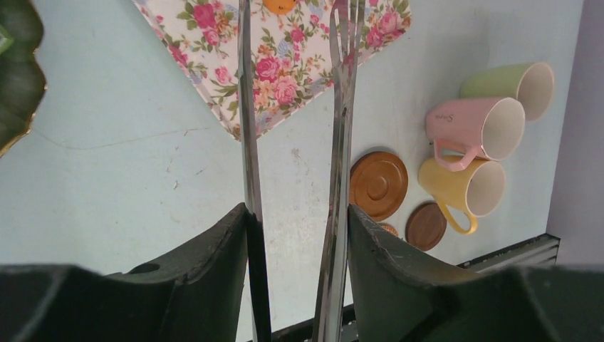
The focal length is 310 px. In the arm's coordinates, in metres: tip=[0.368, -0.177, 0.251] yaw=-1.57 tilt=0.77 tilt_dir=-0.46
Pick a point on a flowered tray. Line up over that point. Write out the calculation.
Flowered tray: at (194, 24)
Spot straight below the gripper: (221, 147)
Gap right in the picture ≈ -0.023 m
Gap up in the picture ≈ 0.134 m
Picture right, in the arm's axes = (cos(yaw), sin(yaw)) = (cos(-1.57), sin(-1.57)) = (0.001, -1.000)
Picture up, in the arm's axes = (-sin(yaw), cos(yaw)) = (1.000, 0.001)
Move = gap right × picture right + gap up × picture up = -0.023 × (0.001, -1.000) + 0.134 × (1.000, 0.001) = (0.134, 0.023) m
Goal = tip + move = (0.368, -0.177) + (0.134, 0.023) = (0.502, -0.154) m
Distance to move = √(0.134² + 0.023²) = 0.136 m
Lined up before the move (within 0.02 m)? 0.136 ≥ 0.02, so no
